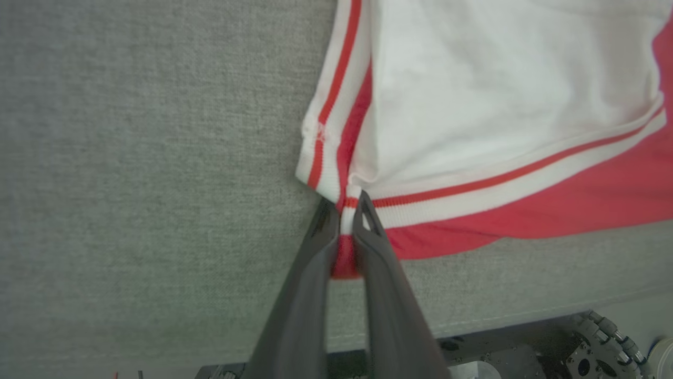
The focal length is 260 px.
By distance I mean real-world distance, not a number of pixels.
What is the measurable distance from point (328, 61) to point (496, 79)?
7.1cm

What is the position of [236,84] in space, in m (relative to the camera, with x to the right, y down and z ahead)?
(-0.033, -0.032, 0.085)

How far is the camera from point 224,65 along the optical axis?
0.275ft

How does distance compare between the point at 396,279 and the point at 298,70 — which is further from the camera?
the point at 298,70

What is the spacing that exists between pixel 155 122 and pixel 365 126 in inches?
2.79

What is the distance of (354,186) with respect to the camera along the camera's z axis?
0.317ft

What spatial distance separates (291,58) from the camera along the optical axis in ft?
0.285

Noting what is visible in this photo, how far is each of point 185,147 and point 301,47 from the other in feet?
0.168

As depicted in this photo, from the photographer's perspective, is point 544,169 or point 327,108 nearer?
point 327,108

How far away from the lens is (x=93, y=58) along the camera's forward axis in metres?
0.077

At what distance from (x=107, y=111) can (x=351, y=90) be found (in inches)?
3.17

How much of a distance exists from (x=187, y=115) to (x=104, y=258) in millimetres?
57

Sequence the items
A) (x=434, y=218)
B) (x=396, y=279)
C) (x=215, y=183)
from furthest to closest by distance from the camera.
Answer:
1. (x=434, y=218)
2. (x=215, y=183)
3. (x=396, y=279)

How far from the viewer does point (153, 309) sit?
92mm

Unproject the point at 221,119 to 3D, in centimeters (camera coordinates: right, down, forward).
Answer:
(-3.8, -2.0, 8.4)

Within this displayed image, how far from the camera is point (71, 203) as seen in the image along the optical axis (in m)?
0.079

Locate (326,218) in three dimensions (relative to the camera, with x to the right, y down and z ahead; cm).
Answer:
(-0.3, 1.3, 8.9)

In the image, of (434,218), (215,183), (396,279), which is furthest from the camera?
(434,218)

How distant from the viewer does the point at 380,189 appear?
0.104m

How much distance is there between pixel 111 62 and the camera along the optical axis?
78 mm

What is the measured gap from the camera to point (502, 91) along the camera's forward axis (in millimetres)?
106

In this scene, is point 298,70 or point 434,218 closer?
point 298,70
